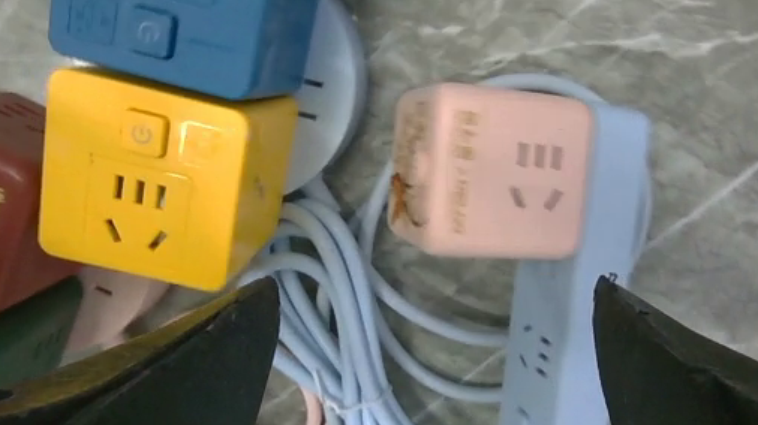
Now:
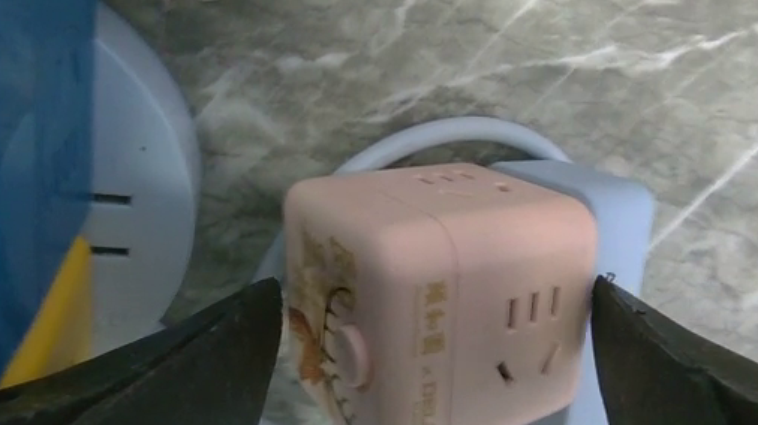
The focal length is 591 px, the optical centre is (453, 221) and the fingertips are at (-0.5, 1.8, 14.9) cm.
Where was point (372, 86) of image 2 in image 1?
[476, 49]
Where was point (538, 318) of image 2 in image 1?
[544, 166]
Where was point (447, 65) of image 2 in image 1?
[528, 39]
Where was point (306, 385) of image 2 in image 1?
[395, 225]
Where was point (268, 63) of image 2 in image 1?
[412, 29]
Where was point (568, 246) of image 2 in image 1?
[571, 124]
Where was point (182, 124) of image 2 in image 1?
[359, 61]
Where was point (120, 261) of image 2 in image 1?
[310, 122]
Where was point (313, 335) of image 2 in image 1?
[402, 181]
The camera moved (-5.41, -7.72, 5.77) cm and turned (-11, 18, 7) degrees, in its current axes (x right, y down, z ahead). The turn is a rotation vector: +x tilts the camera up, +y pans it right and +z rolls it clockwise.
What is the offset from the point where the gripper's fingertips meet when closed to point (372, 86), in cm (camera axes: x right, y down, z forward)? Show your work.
In image 1: (476, 49)
Lens distortion: small
With the camera's turn undone = (476, 49) rotated by (11, -18, -7) degrees = (248, -85)
Shift in y = -85 - 86 = -171 px
Pixels from centre = -85 - 221 = -306 px
Depth = (focal length * move down - pixels from centre * move ahead) / shift = (591 * (-7.72) - (-306) * 5.77) / (-171) = (-4562.52 - (-1765.62)) / (-171) = -2796.9 / (-171) = 16.4 cm
Right of the camera = (x - centre x) * depth / focal length = (372 - 453) * 16.4 / 591 = -2.2 cm
Down from the camera = (y - centre y) * depth / focal length = (86 - 221) * 16.4 / 591 = -3.7 cm
From the fingertips = (right, down, depth) - fingertips = (-2.2, -3.7, 16.4) - (-0.5, 1.8, 14.9) = (-1.7, -5.5, 1.5) cm
Between the fingers? no
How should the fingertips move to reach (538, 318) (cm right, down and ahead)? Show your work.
In image 1: (544, 166)
Lens distortion: small
With the camera's turn undone = (544, 166) rotated by (11, -18, -7) degrees = (342, 47)
Shift in y = 47 - 318 = -271 px
Pixels from centre = 47 - 221 = -174 px
Depth = (focal length * move down - pixels from centre * move ahead) / shift = (591 * (-7.72) - (-174) * 5.77) / (-271) = (-4562.52 - (-1003.98)) / (-271) = -3558.54 / (-271) = 13.1 cm
Right of the camera = (x - centre x) * depth / focal length = (538 - 453) * 13.1 / 591 = 1.9 cm
Down from the camera = (y - centre y) * depth / focal length = (318 - 221) * 13.1 / 591 = 2.2 cm
From the fingertips = (right, down, depth) - fingertips = (1.9, 2.2, 13.1) - (-0.5, 1.8, 14.9) = (2.4, 0.4, -1.8) cm
Between the fingers? maybe
